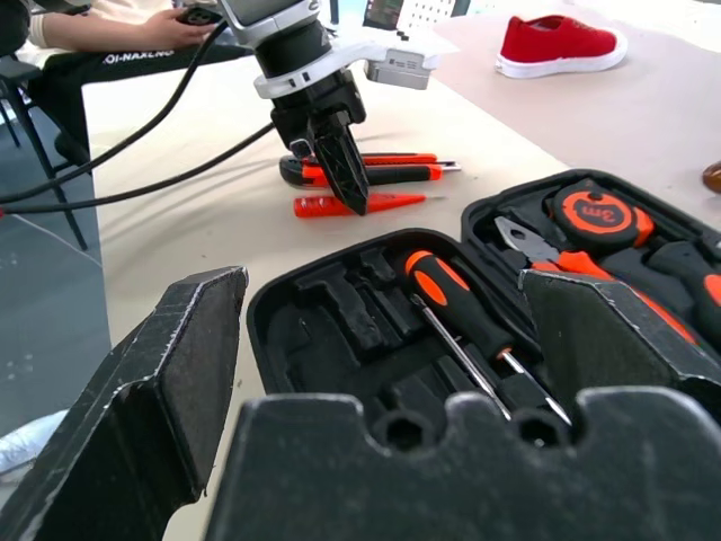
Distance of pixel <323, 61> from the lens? Estimated at 10.9 inches.
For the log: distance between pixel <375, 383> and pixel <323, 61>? Looks like 7.7 inches.
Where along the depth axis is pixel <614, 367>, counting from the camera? About 2.7 inches from the camera.
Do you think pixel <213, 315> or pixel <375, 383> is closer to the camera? Pixel <213, 315>, it seems.
